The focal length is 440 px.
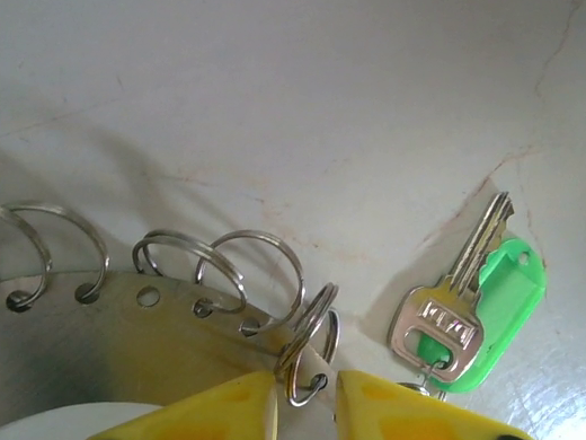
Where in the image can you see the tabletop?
[276,71]

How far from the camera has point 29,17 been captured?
82 mm

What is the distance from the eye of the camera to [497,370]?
0.128 m

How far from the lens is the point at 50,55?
0.273ft

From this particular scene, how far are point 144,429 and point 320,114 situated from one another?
0.072 m

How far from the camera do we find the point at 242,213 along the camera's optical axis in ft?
0.322

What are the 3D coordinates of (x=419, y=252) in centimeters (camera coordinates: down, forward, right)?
(0.8, 11.5, 3.3)

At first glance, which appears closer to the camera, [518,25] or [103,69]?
[103,69]

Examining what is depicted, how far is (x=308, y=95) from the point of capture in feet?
0.330

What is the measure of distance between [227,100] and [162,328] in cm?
5.0

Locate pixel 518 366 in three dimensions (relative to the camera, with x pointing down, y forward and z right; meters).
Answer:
(0.044, 0.131, 0.068)

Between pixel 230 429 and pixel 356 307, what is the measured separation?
49mm

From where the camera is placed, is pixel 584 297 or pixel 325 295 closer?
pixel 325 295

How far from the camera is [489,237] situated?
12.1cm

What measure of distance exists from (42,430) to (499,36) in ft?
0.466

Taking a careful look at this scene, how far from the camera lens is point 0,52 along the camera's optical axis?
0.265ft

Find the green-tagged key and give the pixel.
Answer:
(447, 322)

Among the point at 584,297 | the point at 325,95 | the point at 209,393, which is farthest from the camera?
the point at 584,297

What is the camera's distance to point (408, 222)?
11.3 cm

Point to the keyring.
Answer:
[301,345]
